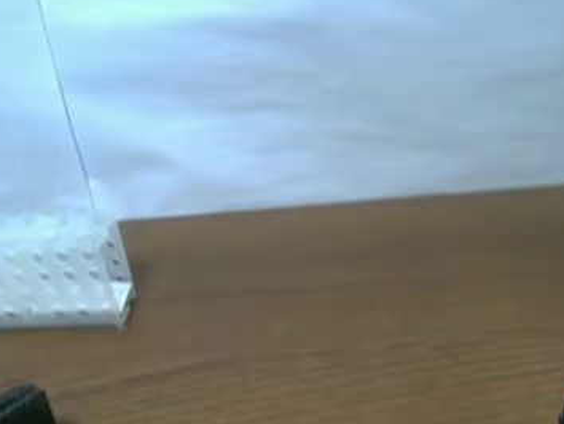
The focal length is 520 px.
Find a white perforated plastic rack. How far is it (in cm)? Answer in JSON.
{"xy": [27, 270], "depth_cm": 44.6}
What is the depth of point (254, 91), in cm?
56.9
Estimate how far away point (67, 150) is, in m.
0.585
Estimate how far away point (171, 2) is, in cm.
51.3
